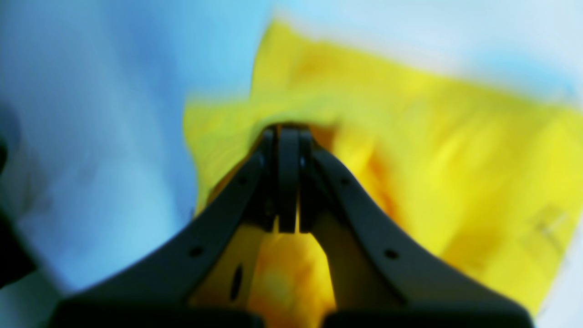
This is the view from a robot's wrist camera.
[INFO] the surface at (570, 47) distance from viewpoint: 133 millimeters
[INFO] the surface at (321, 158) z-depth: 93 millimeters
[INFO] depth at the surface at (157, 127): 181 millimeters
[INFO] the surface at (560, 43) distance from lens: 134 millimeters
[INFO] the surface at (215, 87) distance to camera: 166 millimeters
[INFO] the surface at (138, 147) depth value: 185 millimeters
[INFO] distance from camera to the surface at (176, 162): 183 millimeters
